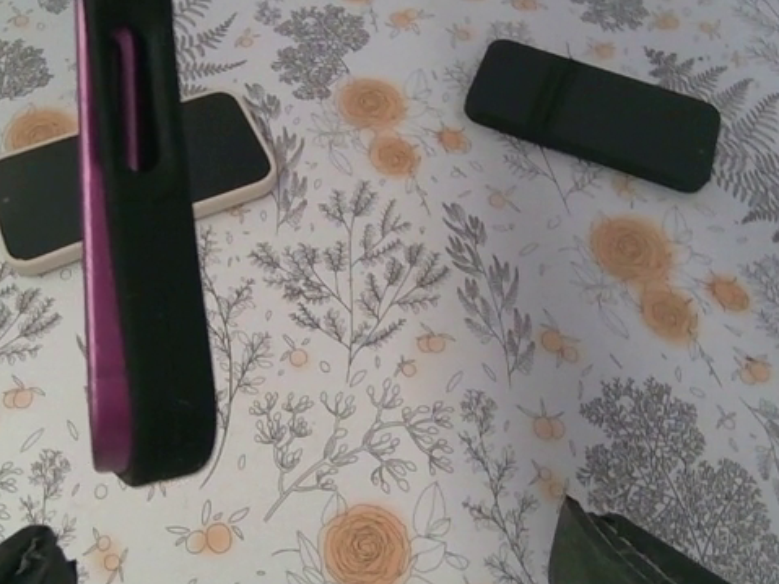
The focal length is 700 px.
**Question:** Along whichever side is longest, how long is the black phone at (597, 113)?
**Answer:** 148 mm

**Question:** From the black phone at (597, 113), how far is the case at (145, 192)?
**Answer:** 395 mm

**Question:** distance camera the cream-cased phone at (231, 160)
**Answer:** 385 mm

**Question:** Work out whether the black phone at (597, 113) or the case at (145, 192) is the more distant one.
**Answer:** The black phone

